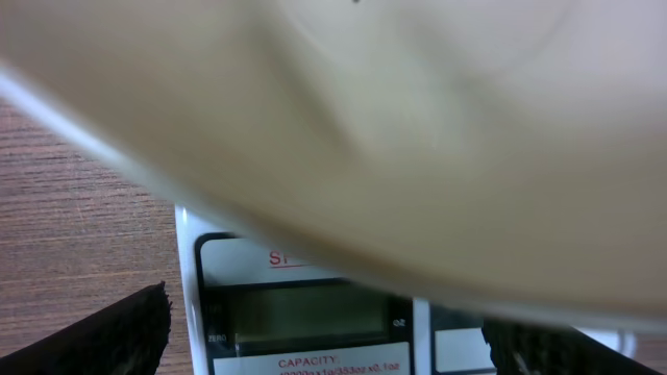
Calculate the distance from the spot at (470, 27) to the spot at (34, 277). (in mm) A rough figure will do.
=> I'd say 170 mm.
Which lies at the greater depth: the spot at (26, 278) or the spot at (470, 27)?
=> It would be the spot at (26, 278).
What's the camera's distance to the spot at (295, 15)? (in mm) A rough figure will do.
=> About 89 mm from the camera.
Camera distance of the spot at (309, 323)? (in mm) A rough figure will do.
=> Approximately 110 mm.
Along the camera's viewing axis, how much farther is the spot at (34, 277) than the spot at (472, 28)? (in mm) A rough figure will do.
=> Close to 32 mm.
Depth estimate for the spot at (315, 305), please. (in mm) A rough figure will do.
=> Somewhere near 109 mm.
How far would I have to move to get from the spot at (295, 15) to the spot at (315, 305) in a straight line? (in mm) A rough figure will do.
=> I'd say 86 mm.
